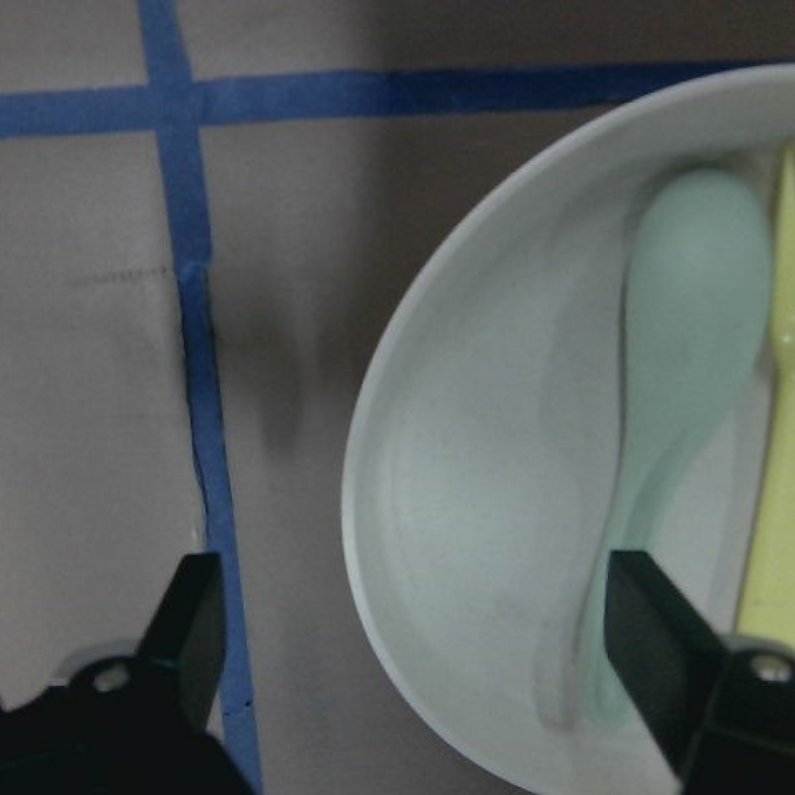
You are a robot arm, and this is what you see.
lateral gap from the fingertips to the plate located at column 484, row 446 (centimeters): right by 2
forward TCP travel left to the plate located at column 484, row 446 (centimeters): 6
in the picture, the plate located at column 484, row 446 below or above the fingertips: above
